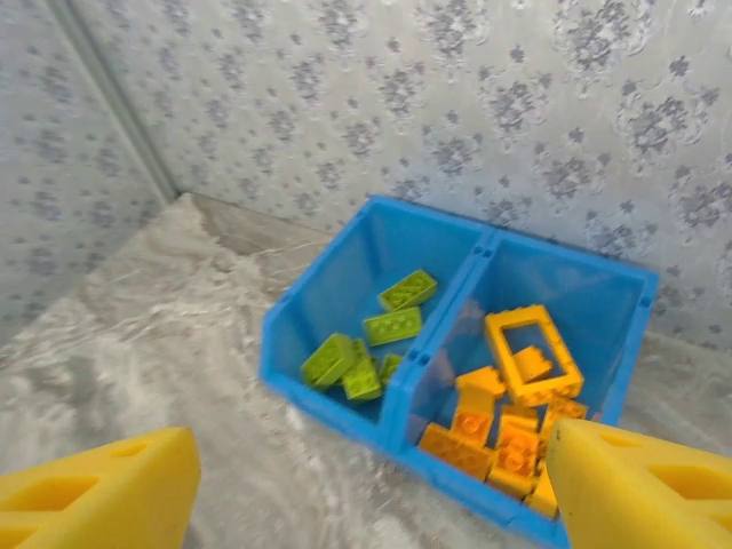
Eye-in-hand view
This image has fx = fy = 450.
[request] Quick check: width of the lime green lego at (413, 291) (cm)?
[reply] The lime green lego at (413, 291): about 3.7 centimetres.
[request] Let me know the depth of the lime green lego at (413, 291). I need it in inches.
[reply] I'd say 21.2 inches.
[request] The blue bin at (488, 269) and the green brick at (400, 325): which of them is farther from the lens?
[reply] Farther: the green brick
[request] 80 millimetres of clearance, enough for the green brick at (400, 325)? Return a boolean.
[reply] True
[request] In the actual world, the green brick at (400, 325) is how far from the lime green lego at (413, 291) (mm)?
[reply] Best guess: 49 millimetres.
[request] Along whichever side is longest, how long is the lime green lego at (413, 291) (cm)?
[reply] I'd say 6.9 centimetres.
